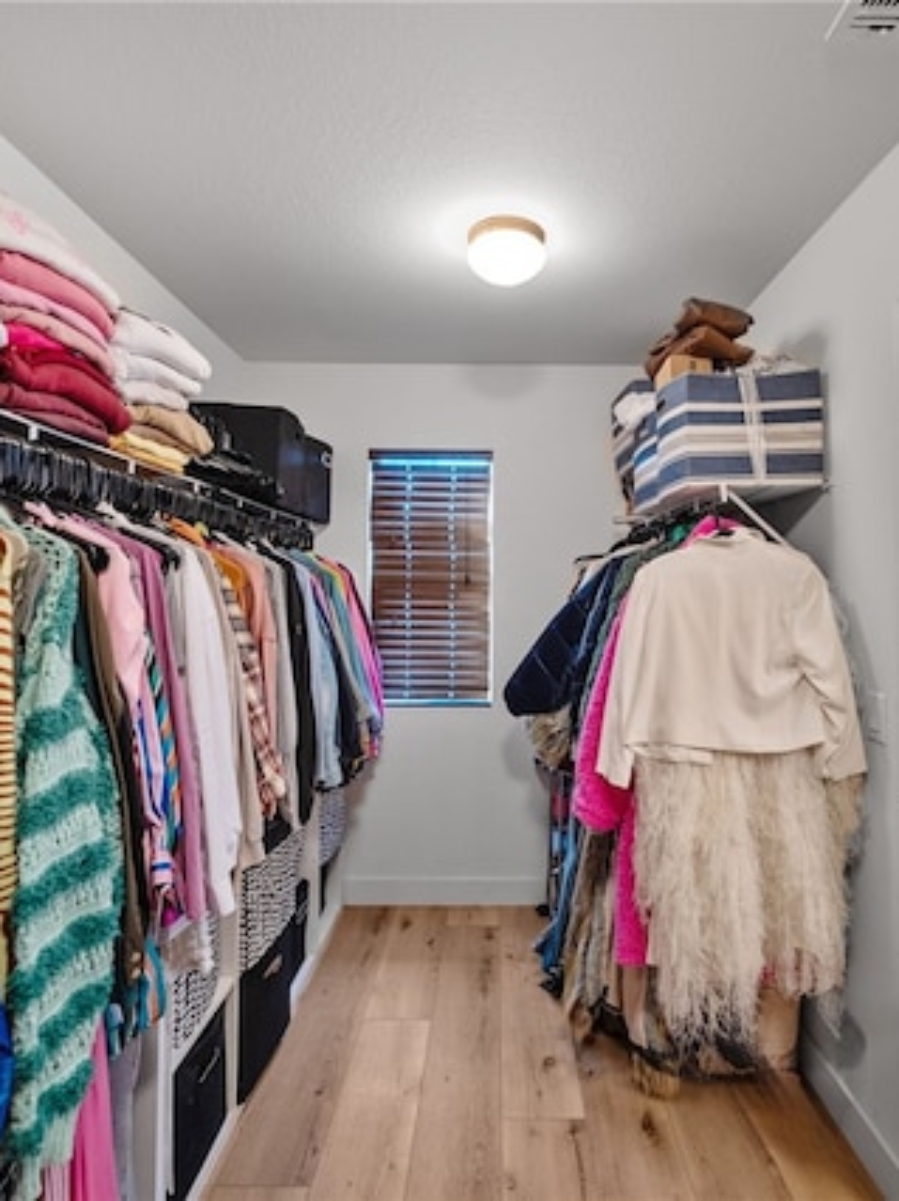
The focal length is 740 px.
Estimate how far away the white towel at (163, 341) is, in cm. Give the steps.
Opposite edges: (116, 324), (211, 367)
Physical span: about 24.1 cm
Apparent span = sqrt((211 - 116)^2 + (367 - 324)^2) = 104 px
Depth = focal length * physical span / apparent span = 740 * 24.1 / 104 = 171.5 cm
